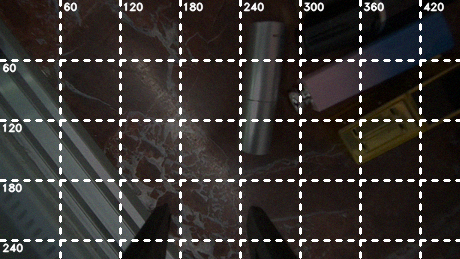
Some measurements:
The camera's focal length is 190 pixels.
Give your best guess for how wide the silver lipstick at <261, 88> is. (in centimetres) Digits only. 2.2
